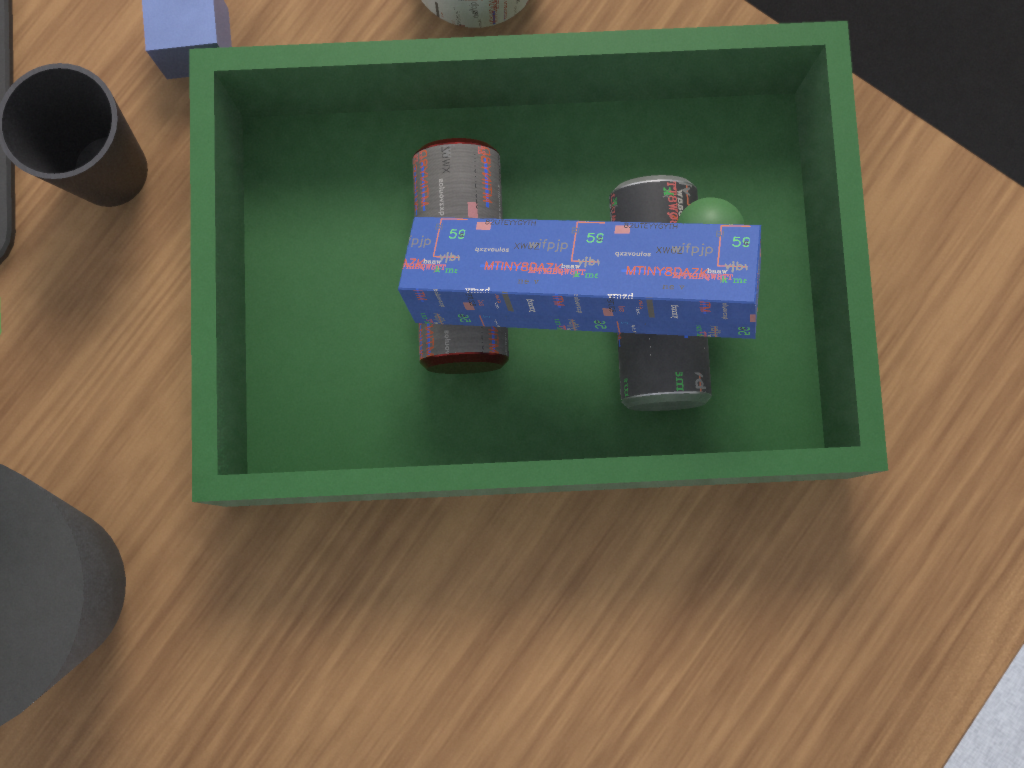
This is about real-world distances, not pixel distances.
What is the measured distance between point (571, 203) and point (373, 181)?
12.6 cm

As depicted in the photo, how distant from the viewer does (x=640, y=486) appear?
2.237ft

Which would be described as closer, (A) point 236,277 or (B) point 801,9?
(A) point 236,277

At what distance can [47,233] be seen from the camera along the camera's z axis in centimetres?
72.5

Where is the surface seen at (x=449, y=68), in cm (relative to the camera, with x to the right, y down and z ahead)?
(-3.7, -18.4, 67.3)

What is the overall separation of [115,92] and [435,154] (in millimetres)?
224

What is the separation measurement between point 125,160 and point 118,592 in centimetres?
25.3

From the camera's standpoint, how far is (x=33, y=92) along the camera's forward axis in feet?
2.167

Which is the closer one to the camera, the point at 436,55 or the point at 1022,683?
the point at 436,55

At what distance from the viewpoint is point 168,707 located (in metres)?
0.684

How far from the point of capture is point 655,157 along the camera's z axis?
0.729 meters

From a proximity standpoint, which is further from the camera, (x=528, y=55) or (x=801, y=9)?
(x=801, y=9)

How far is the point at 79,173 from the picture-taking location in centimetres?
64.1

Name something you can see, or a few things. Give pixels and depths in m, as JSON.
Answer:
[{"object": "cup", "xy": [71, 133], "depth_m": 0.710}, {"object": "cube", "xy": [183, 31], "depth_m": 0.698}]

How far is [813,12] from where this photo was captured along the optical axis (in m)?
1.310

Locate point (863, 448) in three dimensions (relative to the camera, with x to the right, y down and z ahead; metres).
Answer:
(0.192, 0.035, 0.631)

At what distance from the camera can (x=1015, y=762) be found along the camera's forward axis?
5.140 feet

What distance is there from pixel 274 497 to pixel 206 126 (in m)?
0.215
